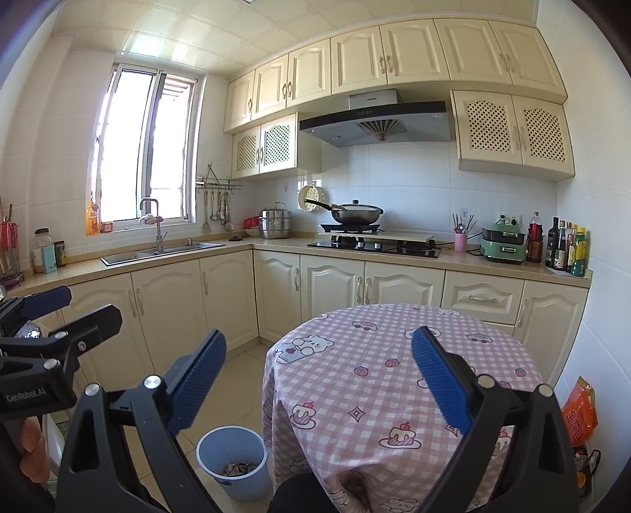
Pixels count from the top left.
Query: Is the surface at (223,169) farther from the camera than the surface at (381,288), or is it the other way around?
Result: the surface at (223,169)
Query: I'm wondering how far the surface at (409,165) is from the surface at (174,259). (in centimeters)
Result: ~158.0 centimetres
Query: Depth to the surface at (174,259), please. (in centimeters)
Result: ~111.5 centimetres
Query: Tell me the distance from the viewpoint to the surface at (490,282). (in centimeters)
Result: ~87.5 centimetres
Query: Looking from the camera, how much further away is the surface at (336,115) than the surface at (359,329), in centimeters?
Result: ~63.4 centimetres
